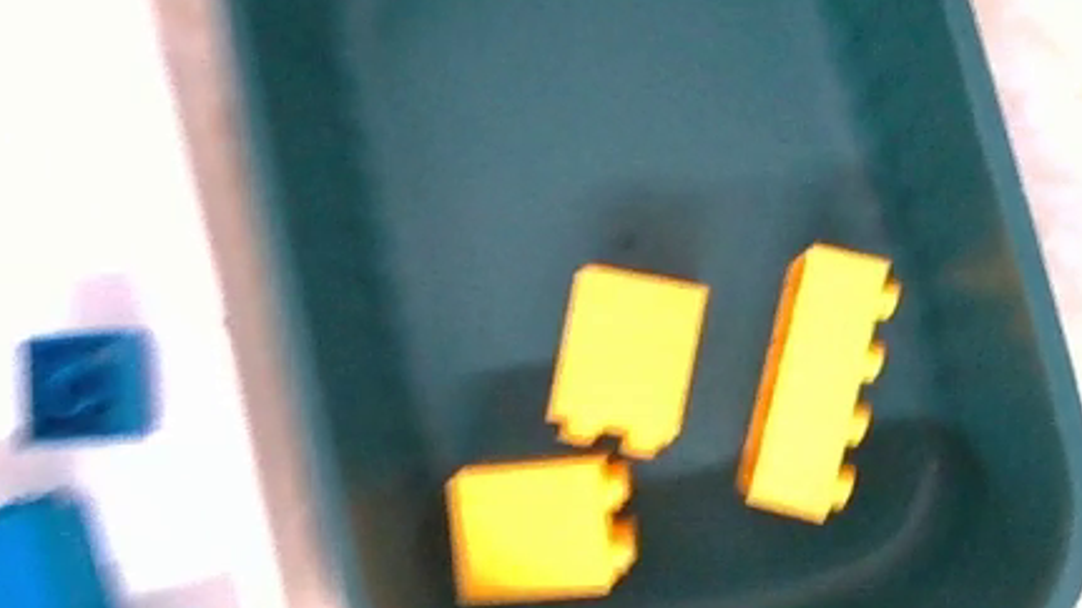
If the camera photo were rotated 180 degrees, which side of the yellow brick seen at (x=623, y=373) would the blue brick seen at (x=86, y=380) appear on: right or left?
=> right
Between the claim that the yellow brick seen at (x=623, y=373) is further left than the blue brick seen at (x=86, y=380) and the claim that the blue brick seen at (x=86, y=380) is further left than the yellow brick seen at (x=623, y=373), which is correct, the second claim or the first claim?
=> the second claim
